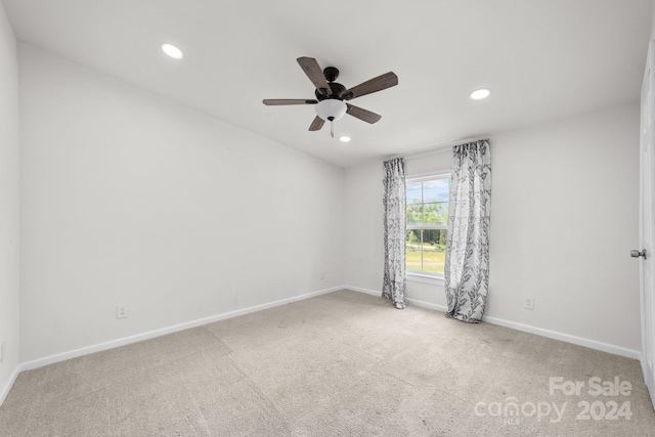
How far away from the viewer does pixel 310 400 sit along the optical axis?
69.7 inches

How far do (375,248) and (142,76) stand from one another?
12.4 feet

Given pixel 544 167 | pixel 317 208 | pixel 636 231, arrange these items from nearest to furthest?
1. pixel 636 231
2. pixel 544 167
3. pixel 317 208

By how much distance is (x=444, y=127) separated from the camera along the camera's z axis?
10.2ft

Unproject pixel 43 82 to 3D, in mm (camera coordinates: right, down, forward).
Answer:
(-2390, -1145, 2230)

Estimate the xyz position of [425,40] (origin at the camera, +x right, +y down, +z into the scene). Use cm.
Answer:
(67, -121, 181)

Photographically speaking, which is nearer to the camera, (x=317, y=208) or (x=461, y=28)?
(x=461, y=28)

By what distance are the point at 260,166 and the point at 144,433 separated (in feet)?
9.76

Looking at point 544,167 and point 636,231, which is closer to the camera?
point 636,231

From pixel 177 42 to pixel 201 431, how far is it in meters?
2.64

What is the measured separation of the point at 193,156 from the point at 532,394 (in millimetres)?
3783

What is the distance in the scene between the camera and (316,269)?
14.8 feet

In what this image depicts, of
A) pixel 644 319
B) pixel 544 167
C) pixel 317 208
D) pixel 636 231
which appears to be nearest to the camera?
pixel 644 319

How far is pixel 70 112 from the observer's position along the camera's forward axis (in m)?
2.34

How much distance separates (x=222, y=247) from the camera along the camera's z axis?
3.32 metres

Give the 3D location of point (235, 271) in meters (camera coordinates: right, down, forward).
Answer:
(-1.19, 0.69, 3.43)

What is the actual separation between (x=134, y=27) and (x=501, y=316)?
4.48 m

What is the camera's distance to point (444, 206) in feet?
12.7

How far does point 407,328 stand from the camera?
3.07 meters

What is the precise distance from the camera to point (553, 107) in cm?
256

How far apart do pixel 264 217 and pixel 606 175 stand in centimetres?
379

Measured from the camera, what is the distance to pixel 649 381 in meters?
1.83

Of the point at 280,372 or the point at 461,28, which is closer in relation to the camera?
the point at 461,28
